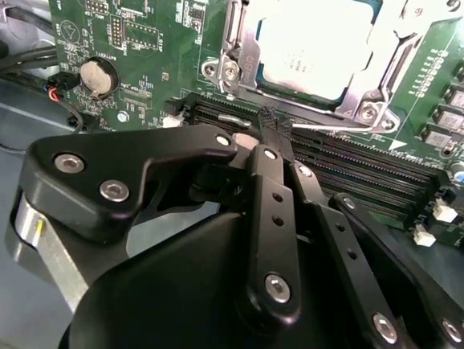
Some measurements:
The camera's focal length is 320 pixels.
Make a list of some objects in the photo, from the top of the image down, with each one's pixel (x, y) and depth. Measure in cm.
1. black cable: [80, 123]; 19.4 cm
2. silver processor chip: [434, 138]; 14.7 cm

